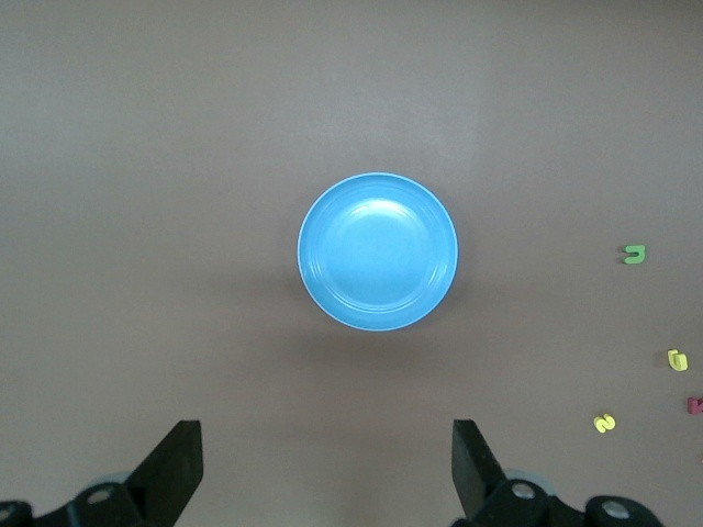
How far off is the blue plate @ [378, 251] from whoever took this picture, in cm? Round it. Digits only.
54
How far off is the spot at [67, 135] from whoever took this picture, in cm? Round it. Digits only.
54
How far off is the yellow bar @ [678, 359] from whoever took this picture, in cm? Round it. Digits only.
55
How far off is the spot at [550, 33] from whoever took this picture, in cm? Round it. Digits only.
50
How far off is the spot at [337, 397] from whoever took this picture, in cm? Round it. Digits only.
58
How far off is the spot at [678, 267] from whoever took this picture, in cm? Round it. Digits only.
53
